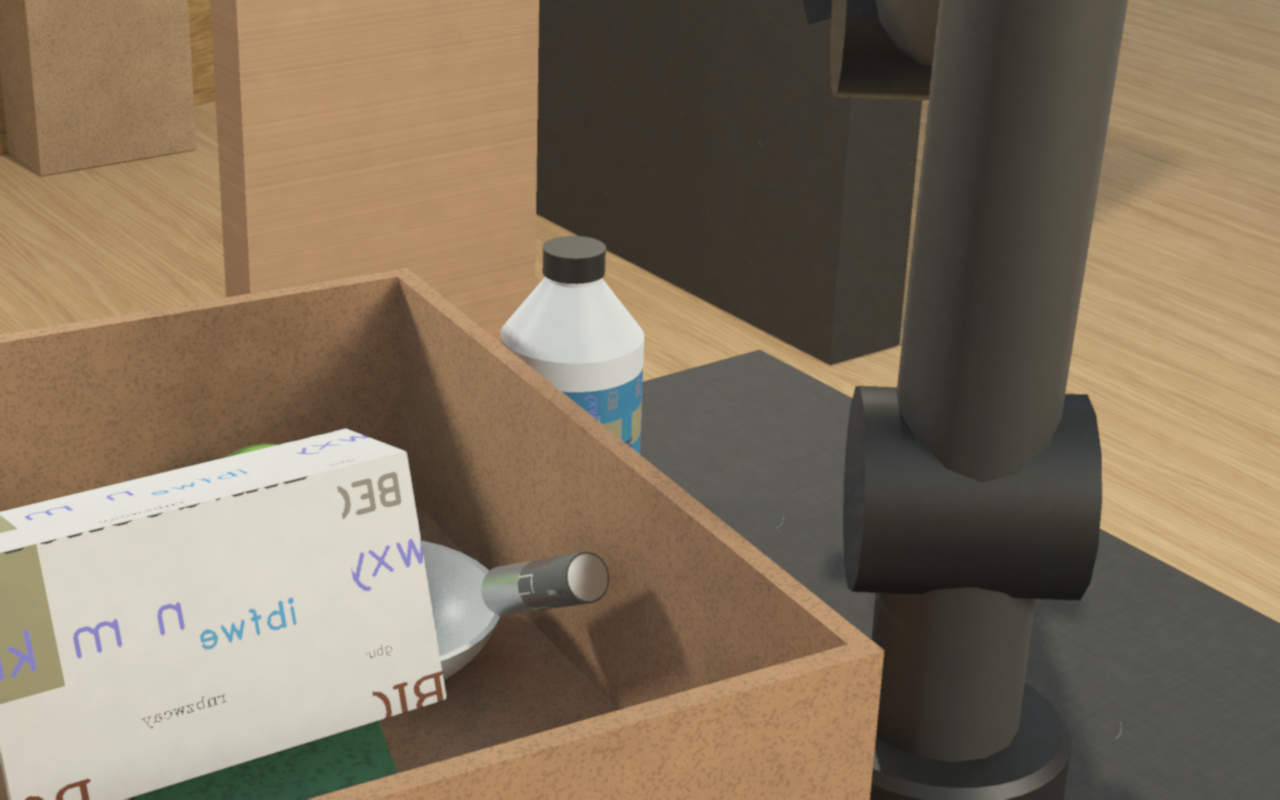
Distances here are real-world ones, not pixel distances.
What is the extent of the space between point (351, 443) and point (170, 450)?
0.707 ft

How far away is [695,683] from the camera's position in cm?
81.8

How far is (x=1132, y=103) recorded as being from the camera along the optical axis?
161.01 inches

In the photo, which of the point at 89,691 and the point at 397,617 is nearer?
the point at 89,691

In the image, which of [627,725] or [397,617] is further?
[397,617]

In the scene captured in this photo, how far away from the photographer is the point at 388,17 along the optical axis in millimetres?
2225

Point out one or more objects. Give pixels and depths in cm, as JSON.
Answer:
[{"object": "battery", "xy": [545, 584], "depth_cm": 84.4}]

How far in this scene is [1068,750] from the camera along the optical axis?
0.817m

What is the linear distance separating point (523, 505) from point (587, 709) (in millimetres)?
102

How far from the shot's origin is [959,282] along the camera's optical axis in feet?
2.340

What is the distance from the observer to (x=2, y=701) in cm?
71.6

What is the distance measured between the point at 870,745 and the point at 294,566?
21.9 centimetres

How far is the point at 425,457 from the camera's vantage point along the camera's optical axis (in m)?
1.025

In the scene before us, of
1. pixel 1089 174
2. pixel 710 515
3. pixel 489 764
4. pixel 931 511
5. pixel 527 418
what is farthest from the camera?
pixel 527 418

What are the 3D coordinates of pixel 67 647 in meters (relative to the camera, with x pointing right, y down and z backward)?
(-0.200, 0.086, -0.725)

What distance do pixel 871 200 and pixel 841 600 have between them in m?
1.859

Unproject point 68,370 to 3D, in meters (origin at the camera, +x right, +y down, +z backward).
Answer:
(-0.261, -0.013, -0.946)

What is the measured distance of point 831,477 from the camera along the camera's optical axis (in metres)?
1.098
